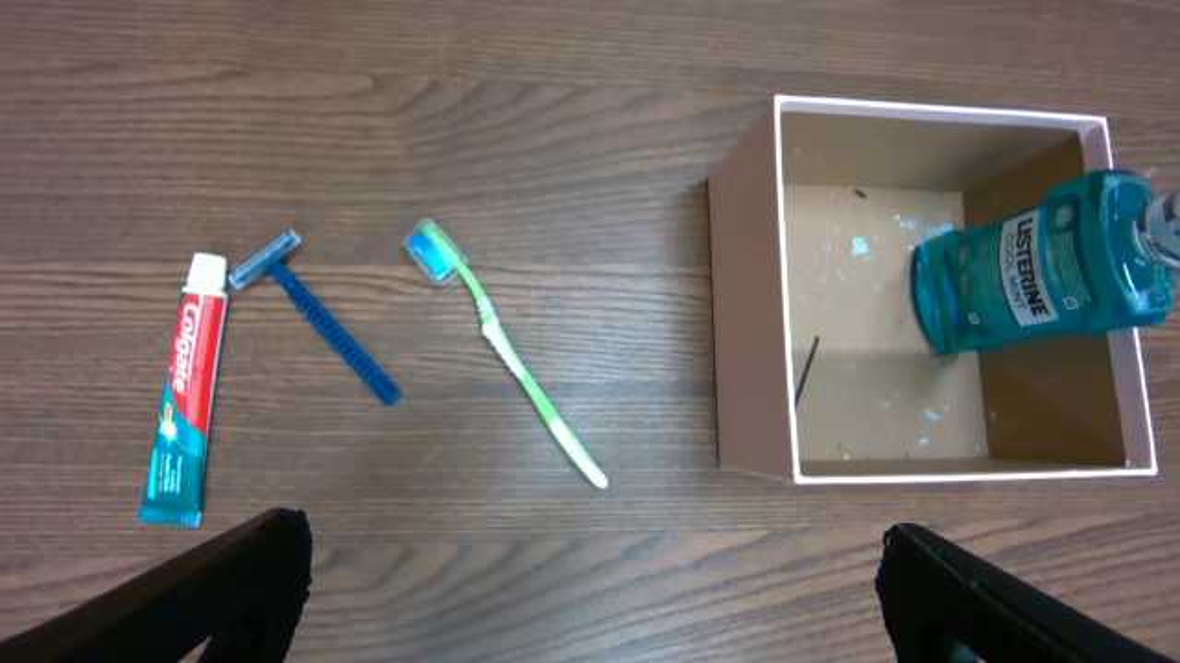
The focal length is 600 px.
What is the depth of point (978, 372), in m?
0.394
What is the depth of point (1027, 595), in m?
0.068
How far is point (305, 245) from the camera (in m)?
0.351
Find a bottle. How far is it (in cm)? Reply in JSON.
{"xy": [1062, 267], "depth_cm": 28.8}
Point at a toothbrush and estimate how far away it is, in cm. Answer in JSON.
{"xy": [432, 249], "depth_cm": 34.9}
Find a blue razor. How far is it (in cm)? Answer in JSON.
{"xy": [268, 260], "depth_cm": 33.2}
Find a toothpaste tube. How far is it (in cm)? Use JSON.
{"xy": [170, 507], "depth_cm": 31.2}
